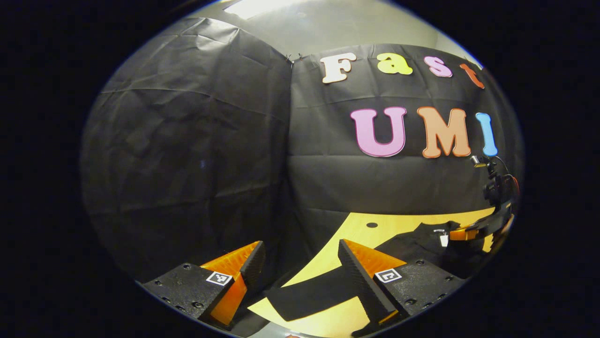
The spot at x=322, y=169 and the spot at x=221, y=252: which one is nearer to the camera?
The spot at x=221, y=252.
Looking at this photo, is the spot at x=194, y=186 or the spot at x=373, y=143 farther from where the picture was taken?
The spot at x=373, y=143.
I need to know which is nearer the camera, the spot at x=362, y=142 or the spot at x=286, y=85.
The spot at x=362, y=142.
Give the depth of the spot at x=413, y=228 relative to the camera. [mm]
Approx. 438 mm.
